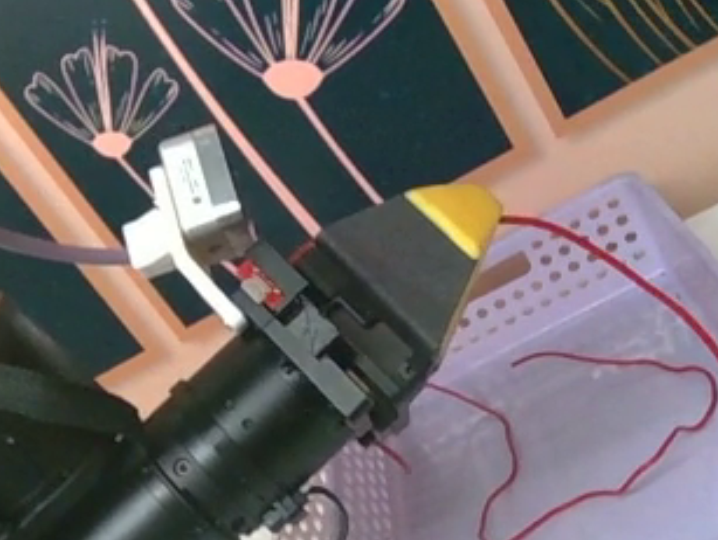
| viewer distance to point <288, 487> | 12.3 in |
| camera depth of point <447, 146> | 28.0 in |
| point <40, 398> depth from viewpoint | 11.0 in |
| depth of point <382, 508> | 23.2 in |
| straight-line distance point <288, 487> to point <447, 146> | 17.4 in |
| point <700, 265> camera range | 21.8 in |
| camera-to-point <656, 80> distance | 27.3 in |
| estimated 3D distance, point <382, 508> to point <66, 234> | 13.5 in |
